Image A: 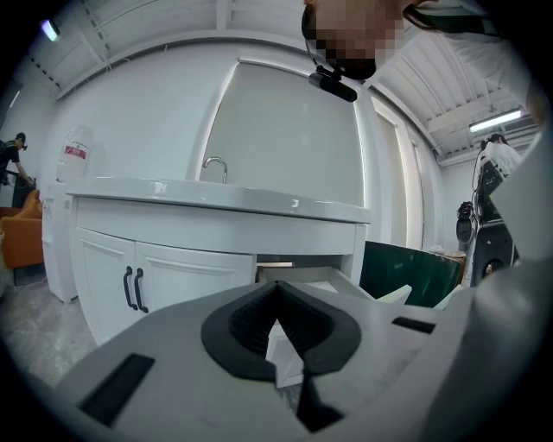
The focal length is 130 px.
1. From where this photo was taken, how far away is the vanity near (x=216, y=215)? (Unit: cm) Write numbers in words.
twenty-six centimetres
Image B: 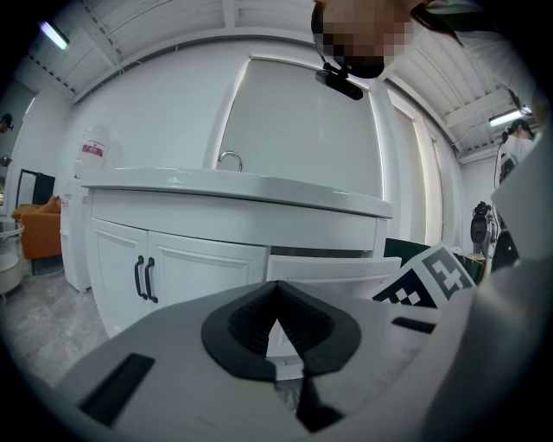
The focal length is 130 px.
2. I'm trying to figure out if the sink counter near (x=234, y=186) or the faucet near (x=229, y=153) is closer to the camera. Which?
the sink counter
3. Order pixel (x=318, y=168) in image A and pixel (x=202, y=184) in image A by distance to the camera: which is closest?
pixel (x=202, y=184) in image A
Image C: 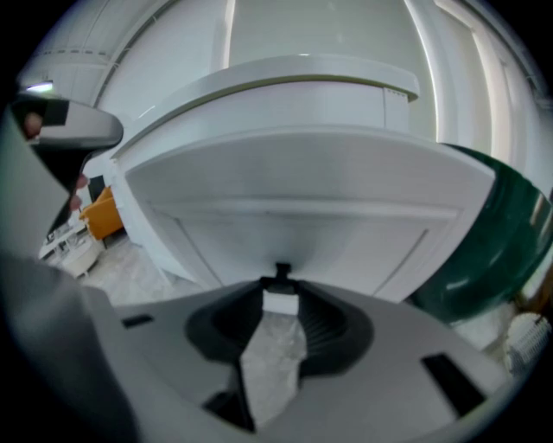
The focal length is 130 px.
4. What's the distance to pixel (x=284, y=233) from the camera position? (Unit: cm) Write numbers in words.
ten centimetres
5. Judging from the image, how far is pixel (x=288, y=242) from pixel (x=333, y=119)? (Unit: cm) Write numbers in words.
twenty-one centimetres
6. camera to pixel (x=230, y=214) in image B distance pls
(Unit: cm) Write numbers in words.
twenty-six centimetres
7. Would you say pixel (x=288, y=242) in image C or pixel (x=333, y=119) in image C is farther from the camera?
pixel (x=333, y=119) in image C
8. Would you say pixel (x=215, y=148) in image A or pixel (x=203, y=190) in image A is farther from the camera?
pixel (x=215, y=148) in image A
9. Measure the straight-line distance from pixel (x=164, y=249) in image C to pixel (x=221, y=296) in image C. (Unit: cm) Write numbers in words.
fifty-nine centimetres
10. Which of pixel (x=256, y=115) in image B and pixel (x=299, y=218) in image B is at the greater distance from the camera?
pixel (x=256, y=115) in image B
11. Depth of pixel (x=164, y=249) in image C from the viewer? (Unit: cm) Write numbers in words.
forty-five centimetres
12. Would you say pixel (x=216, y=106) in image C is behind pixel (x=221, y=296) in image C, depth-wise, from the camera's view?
yes
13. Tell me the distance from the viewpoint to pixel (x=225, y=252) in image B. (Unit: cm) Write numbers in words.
twenty-six centimetres
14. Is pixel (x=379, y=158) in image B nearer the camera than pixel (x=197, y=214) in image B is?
no
